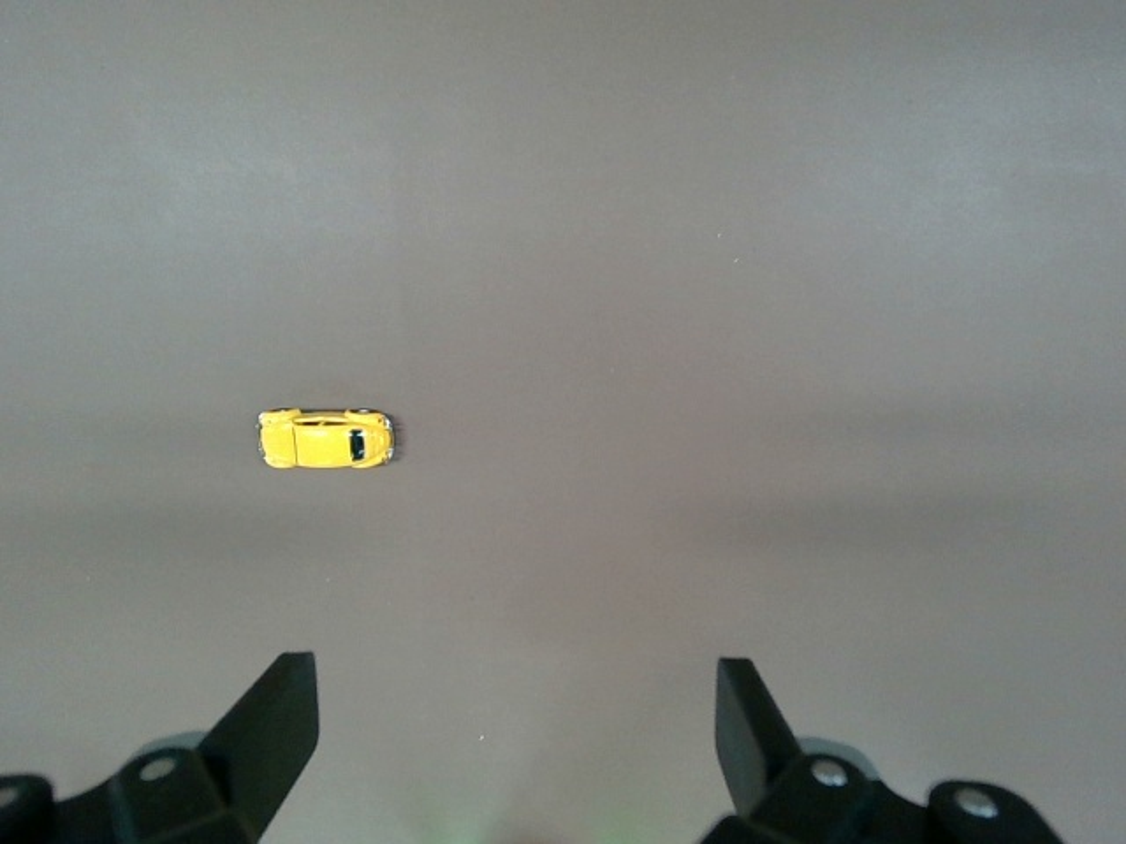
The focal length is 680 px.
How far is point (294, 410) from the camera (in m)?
0.551
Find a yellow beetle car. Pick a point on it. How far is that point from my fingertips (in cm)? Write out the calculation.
Where the fingertips would meet: at (522, 672), depth ≈ 16.4 cm
Yellow beetle car: at (294, 438), depth ≈ 53.5 cm
Forward = object depth - fingertip depth = 53.5 - 16.4 = 37.1 cm
Right of the fingertips ≈ -20.4 cm
Down from the fingertips ≈ -4.9 cm
Total distance = √(forward² + right² + down²) = √(37.1² + (-20.4)² + (-4.9)²) = 42.6 cm
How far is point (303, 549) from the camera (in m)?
0.589
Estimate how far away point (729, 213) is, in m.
0.516
